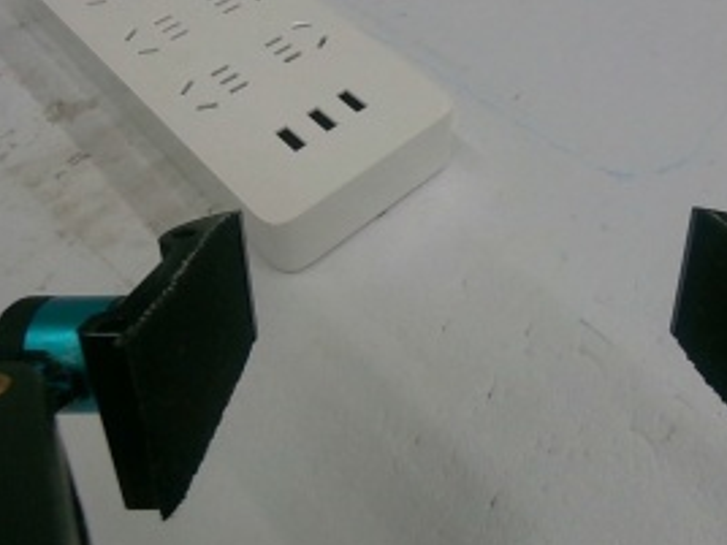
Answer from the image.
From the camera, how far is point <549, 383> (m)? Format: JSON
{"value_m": 0.188}
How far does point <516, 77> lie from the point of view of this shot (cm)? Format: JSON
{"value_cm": 26.6}
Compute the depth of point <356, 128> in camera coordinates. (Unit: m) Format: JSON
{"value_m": 0.212}
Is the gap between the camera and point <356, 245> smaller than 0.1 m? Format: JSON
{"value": false}
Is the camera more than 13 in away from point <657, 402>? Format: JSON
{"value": false}
